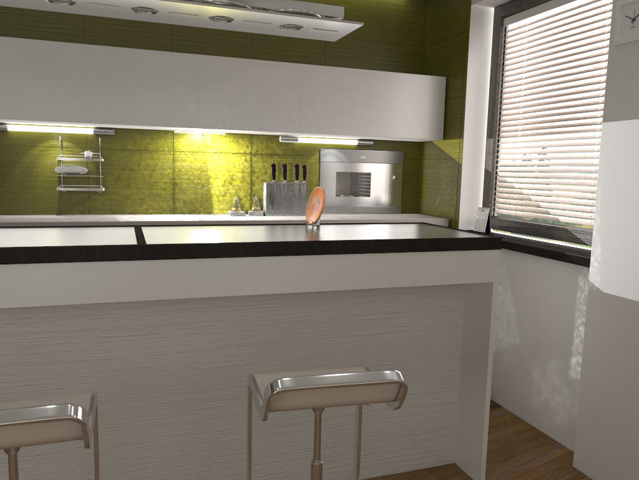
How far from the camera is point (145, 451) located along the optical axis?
2186 mm

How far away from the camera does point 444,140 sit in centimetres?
391

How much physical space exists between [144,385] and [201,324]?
318 millimetres

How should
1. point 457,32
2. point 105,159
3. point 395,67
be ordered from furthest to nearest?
point 395,67, point 457,32, point 105,159

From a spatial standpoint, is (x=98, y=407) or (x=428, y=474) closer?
(x=98, y=407)

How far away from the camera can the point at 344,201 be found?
13.3ft

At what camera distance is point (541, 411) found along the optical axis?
3.05 metres

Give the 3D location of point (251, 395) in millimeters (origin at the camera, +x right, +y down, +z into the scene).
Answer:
(-226, 514, 1834)

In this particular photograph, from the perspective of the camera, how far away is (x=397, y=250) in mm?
2210

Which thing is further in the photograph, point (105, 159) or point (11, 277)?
point (105, 159)

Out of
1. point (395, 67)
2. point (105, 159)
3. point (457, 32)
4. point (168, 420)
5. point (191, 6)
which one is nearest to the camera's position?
point (191, 6)

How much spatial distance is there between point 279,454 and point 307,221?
104 centimetres

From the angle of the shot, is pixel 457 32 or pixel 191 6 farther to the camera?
pixel 457 32

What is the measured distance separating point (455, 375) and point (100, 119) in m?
2.37

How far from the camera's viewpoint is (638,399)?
2.34 meters

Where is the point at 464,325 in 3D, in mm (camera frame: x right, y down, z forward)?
(682, 403, 2601)

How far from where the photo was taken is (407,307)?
8.21ft

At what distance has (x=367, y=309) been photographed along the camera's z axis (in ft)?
7.99

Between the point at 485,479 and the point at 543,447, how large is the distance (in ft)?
1.63

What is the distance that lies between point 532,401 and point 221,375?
6.08 ft

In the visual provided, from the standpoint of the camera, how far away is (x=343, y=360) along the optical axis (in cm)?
243

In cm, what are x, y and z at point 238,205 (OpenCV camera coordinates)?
(-54, -23, 368)

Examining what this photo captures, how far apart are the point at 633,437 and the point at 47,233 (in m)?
2.57
